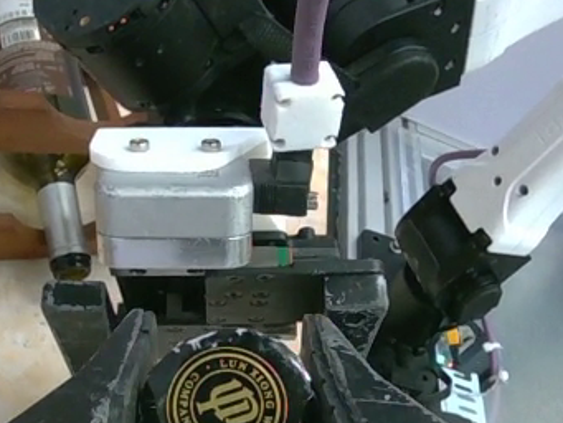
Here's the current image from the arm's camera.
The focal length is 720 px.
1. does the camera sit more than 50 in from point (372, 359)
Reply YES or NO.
NO.
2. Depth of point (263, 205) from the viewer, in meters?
0.196 m.
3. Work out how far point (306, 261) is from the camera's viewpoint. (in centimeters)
24.0 cm.
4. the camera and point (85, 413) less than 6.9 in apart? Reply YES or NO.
YES.
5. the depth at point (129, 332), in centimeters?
12.7 cm.
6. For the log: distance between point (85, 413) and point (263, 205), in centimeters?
11.1 cm.
